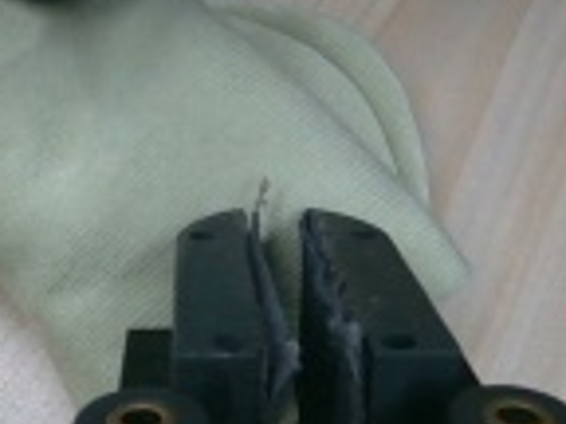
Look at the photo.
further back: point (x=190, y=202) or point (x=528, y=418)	Point (x=190, y=202)
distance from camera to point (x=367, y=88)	148 millimeters
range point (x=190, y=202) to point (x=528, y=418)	49 millimeters
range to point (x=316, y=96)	131 millimeters
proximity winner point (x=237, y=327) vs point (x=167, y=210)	Point (x=237, y=327)
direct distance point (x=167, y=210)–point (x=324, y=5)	70 millimeters
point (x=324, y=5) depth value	159 millimeters
